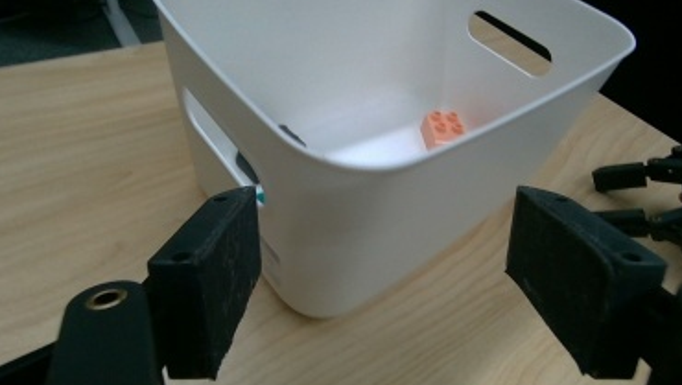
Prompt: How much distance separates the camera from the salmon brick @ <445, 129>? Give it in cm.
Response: Depth: 35.5cm.

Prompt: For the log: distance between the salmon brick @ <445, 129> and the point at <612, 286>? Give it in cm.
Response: approx 30.2cm

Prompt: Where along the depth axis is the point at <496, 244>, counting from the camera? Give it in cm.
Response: 31.4cm, roughly.

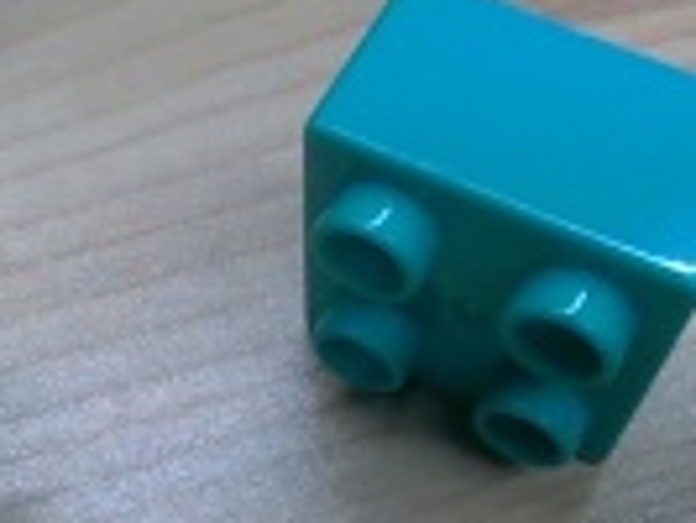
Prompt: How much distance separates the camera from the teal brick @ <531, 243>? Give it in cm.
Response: Depth: 8.5cm.

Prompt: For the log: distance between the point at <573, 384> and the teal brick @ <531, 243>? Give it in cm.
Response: approx 1.2cm

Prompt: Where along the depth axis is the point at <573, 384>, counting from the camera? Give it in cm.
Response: 8.8cm, roughly.

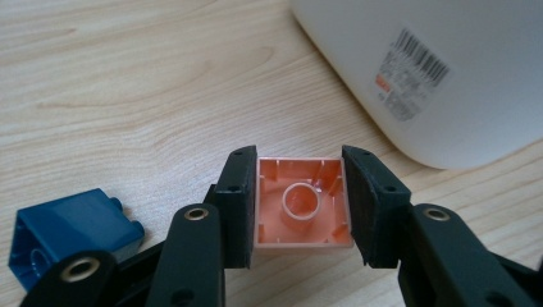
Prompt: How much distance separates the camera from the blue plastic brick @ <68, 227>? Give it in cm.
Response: Depth: 10.0cm.

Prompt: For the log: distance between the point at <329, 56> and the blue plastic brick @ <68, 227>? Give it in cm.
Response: approx 15.1cm

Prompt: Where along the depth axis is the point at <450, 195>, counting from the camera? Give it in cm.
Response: 14.4cm, roughly.

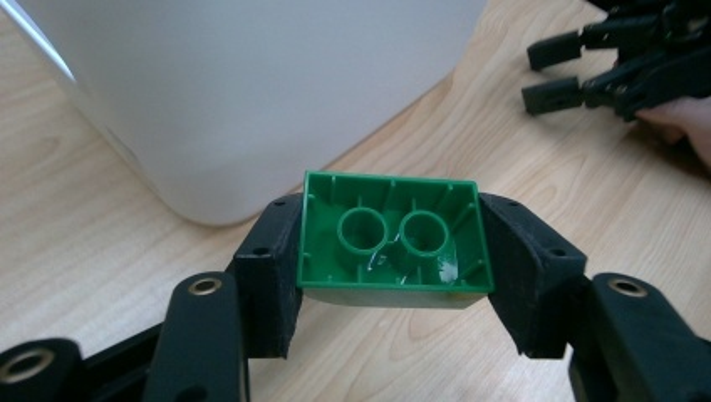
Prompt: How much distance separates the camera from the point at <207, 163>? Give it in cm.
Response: Depth: 14.5cm.

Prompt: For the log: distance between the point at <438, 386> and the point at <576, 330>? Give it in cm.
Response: approx 12.7cm

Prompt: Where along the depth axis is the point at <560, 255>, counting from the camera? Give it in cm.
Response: 7.1cm, roughly.

